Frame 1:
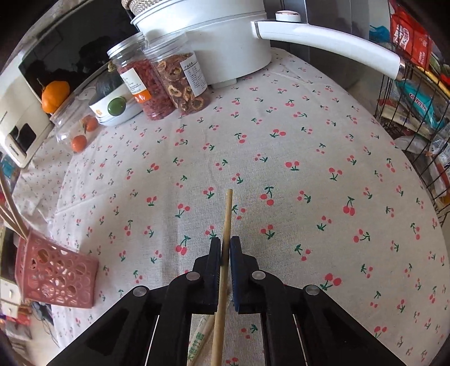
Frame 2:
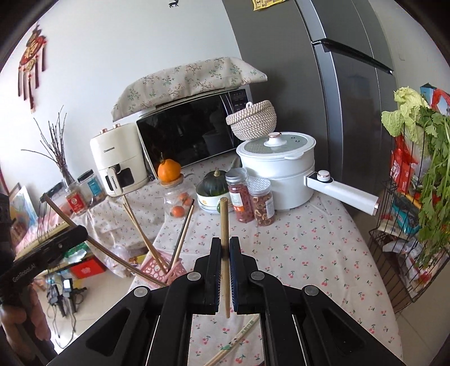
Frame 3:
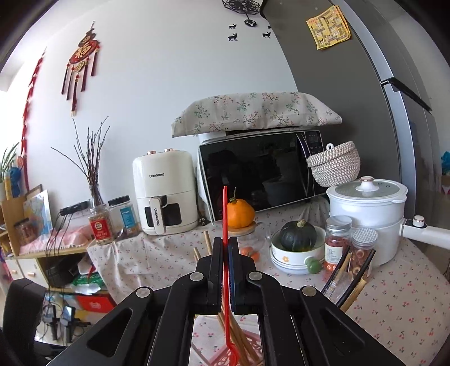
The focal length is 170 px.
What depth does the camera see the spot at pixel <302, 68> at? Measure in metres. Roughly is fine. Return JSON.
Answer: {"answer_m": 0.69}
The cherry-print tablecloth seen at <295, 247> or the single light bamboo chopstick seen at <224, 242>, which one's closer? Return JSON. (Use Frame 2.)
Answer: {"answer": "single light bamboo chopstick"}
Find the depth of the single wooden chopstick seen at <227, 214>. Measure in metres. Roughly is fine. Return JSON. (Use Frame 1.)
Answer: {"answer_m": 0.14}
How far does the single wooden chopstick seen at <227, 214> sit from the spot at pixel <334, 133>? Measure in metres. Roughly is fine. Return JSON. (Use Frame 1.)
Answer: {"answer_m": 0.15}
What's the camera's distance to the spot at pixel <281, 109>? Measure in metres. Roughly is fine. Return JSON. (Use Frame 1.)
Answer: {"answer_m": 0.19}
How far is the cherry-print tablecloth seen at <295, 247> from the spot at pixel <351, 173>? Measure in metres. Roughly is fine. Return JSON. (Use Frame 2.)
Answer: {"answer_m": 0.44}
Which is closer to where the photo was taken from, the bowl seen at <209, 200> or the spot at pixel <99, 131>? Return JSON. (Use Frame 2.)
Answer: {"answer": "bowl seen at <209, 200>"}
